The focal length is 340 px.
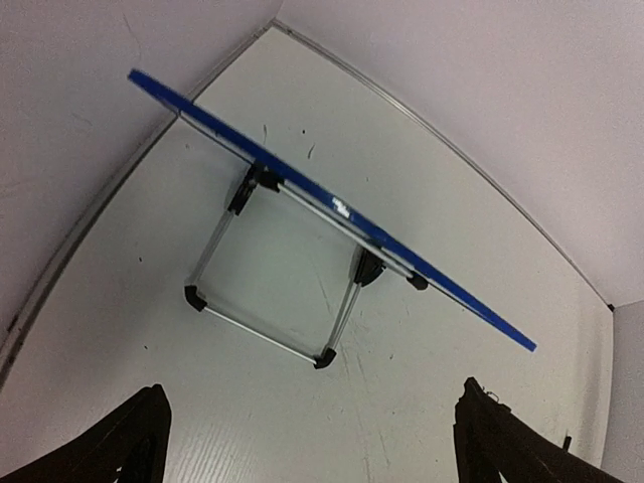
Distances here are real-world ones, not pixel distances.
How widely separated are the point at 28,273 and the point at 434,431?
463mm

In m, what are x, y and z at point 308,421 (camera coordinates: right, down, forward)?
(-0.005, 0.181, 0.302)

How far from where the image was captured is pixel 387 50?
0.493m

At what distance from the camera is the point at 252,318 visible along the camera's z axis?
316 millimetres

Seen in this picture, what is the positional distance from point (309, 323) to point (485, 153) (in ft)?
1.538

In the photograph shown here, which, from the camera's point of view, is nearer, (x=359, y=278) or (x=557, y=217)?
(x=359, y=278)

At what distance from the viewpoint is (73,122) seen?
19.6 cm

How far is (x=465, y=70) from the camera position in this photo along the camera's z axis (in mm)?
464

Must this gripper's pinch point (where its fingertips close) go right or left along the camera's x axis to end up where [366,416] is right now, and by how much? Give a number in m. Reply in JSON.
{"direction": "right", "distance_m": 0.057}

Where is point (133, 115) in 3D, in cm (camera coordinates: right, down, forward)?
(-17.2, -11.5, 28.3)

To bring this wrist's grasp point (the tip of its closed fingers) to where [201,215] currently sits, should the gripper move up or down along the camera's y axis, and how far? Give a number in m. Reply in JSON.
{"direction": "up", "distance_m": 0.071}

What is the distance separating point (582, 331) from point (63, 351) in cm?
89.7

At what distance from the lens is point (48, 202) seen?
0.216 m

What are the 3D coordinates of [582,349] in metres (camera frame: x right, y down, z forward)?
(0.591, 0.251, 0.564)

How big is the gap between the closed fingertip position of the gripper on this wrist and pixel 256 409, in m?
0.228

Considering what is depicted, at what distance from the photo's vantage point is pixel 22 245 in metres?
0.200

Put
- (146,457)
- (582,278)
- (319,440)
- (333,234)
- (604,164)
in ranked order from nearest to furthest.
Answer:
(146,457) < (319,440) < (333,234) < (604,164) < (582,278)

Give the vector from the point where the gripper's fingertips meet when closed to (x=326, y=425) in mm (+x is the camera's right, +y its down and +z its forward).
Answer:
(13, 138, 214)

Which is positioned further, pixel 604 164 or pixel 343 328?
pixel 604 164

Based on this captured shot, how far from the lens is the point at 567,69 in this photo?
37.5 centimetres

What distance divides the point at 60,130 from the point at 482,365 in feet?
1.774

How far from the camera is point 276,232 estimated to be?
35.8 cm

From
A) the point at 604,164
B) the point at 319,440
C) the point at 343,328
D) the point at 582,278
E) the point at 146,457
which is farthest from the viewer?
the point at 582,278

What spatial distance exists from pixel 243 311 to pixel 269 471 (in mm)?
159

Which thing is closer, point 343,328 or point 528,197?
point 343,328

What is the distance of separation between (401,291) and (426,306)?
42mm

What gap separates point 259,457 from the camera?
0.886 ft
